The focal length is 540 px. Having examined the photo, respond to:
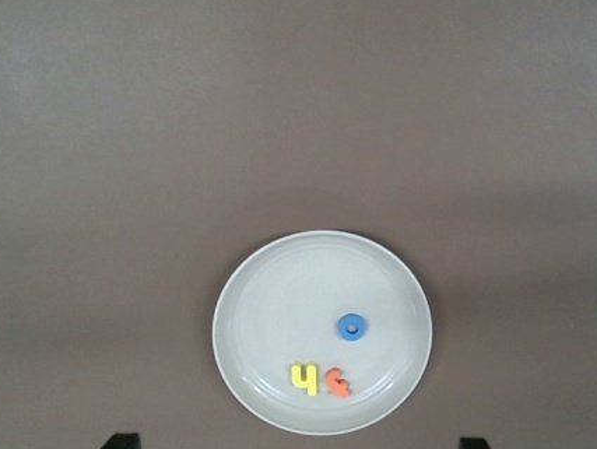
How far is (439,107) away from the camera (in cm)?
46.4

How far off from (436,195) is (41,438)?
454 mm

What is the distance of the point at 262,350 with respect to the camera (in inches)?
20.13

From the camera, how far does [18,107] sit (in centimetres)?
48.3

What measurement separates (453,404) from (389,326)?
0.108 meters

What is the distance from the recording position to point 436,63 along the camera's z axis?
1.501 ft

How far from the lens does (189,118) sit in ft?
1.567

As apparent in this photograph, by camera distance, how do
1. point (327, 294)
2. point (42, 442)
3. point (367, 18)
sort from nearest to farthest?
point (367, 18)
point (327, 294)
point (42, 442)

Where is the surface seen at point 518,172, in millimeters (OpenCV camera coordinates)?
(196, -46, 471)

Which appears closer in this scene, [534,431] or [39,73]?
[39,73]

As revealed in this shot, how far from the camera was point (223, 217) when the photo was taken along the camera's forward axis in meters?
0.493

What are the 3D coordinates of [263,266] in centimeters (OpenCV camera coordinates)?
(-3.1, 3.8, 48.9)

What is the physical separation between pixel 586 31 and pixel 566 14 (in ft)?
0.073

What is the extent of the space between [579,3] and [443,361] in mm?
338

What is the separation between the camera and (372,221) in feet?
1.596

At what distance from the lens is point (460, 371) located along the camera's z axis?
50.9cm

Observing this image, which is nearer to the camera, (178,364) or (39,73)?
(39,73)

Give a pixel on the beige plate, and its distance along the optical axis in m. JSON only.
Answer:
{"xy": [322, 332], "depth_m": 0.505}
